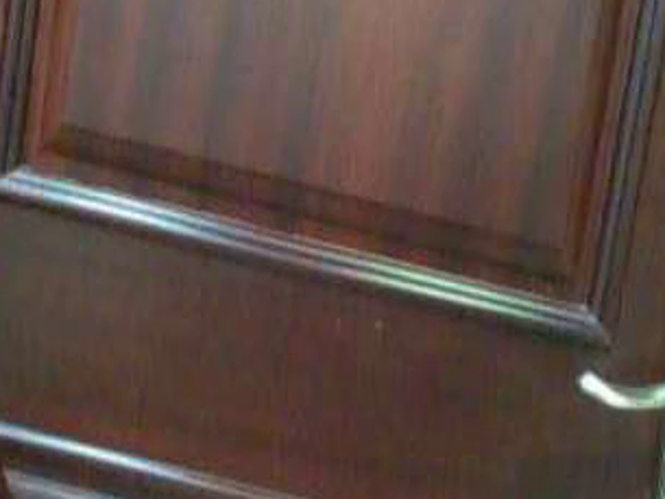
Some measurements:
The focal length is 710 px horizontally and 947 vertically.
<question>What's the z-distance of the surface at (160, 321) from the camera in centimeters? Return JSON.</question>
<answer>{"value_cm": 49.8}</answer>
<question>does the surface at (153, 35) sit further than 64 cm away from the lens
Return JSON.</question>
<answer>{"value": false}</answer>
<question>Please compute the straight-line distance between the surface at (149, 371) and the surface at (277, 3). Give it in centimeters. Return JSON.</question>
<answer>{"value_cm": 21.4}</answer>
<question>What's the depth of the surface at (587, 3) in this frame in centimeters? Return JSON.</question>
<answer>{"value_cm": 49.9}</answer>
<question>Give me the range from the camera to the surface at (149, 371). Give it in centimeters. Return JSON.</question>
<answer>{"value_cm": 49.8}</answer>
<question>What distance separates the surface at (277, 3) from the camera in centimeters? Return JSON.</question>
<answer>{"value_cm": 49.4}</answer>
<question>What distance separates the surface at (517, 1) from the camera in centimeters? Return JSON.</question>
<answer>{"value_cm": 49.8}</answer>
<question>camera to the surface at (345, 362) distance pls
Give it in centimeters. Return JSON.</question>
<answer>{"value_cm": 50.2}</answer>
